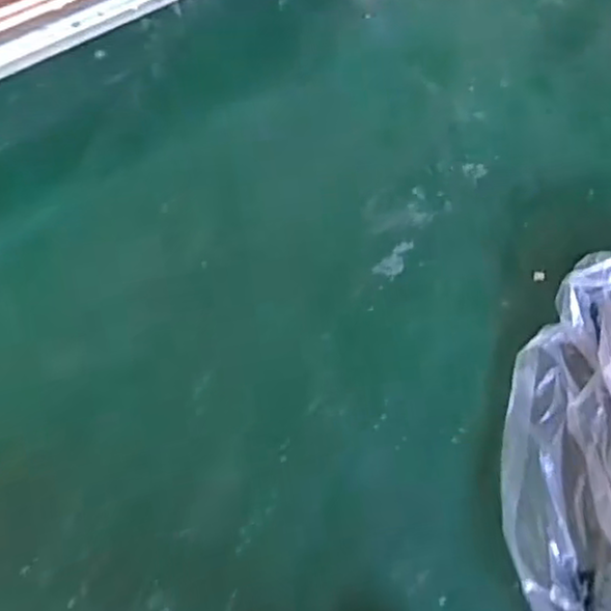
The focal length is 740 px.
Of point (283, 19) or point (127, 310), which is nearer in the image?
point (127, 310)

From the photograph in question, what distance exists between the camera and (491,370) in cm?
173.7

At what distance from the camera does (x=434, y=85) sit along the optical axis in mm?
1959

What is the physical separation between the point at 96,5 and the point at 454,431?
52.27 inches

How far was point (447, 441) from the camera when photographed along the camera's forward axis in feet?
5.256

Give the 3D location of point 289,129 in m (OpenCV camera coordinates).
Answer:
(-0.030, -0.450, 1.876)

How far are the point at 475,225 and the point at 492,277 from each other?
15.5 cm

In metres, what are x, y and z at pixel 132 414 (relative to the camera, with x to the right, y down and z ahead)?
(-0.341, 0.218, 1.628)

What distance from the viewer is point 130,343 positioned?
5.533ft

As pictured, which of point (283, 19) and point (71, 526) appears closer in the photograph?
point (71, 526)

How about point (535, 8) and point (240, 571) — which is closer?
point (240, 571)

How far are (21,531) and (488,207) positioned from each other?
128.3cm

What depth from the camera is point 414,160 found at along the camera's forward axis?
191.6 centimetres

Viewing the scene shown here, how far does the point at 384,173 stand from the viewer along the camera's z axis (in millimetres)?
1865

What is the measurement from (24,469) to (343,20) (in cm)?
149.1

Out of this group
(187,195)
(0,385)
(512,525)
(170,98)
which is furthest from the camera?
(170,98)

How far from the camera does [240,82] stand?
2.050 metres

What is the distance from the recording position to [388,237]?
1829mm

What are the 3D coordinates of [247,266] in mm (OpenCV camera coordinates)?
(-122, -96, 1747)

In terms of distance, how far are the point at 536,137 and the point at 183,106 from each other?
989 mm

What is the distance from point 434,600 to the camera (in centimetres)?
144.2

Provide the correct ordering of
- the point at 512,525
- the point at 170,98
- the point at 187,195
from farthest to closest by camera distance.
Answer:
the point at 170,98 → the point at 187,195 → the point at 512,525

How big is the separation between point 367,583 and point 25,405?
0.768 m
